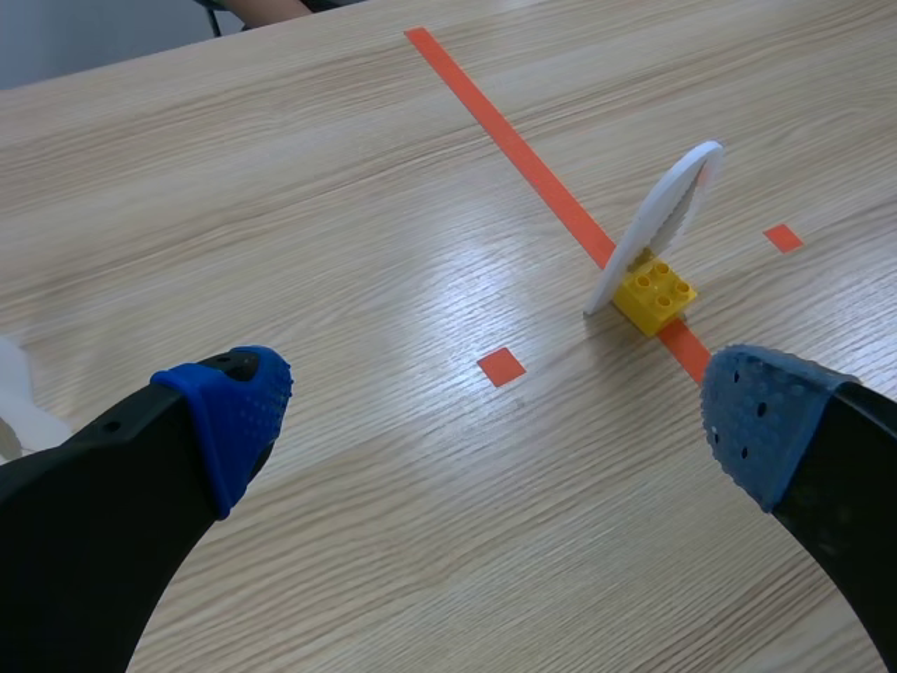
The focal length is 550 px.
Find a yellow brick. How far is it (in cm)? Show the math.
Location: (652, 295)
Opposite edges: (627, 273), (675, 317)
Size in pixels = √((675 - 627)² + (317 - 273)²) = 65 px
Physical size ≈ 3.5 cm
Depth = focal length × physical size / size in pixels = 550 × 3.5 / 65 = 29.6 cm
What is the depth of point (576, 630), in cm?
24.1
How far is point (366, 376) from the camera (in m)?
0.302
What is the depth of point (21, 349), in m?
0.305
